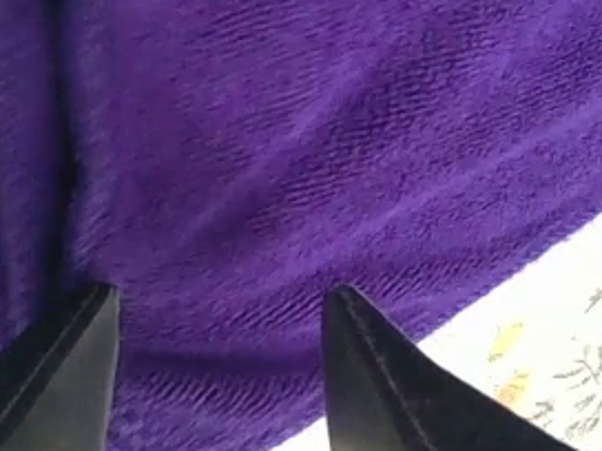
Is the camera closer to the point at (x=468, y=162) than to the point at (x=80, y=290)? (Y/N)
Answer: N
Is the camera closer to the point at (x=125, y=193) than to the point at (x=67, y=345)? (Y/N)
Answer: N
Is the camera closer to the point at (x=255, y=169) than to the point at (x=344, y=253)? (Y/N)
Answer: Y
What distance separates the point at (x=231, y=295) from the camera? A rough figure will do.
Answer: 162 mm
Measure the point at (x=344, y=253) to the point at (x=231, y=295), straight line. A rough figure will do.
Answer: 26 mm
